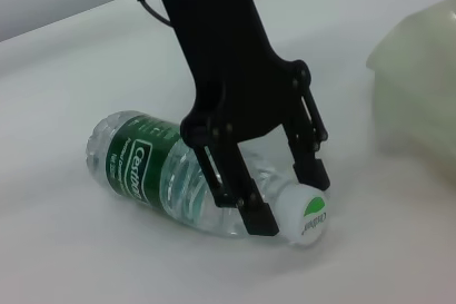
**If the image is read out row by row starting from the top, is the bottle near (138, 157) reached after the white cap near (299, 208)?**
no

**In image pixel coordinates, with x growing rightward, does the bottle near (138, 157) have a larger x value than the white cap near (299, 208)?**
no

**Cropping slivers off the image's upper edge, which object is lost sooner, the white cap near (299, 208) or the bottle near (138, 157)?**
the bottle

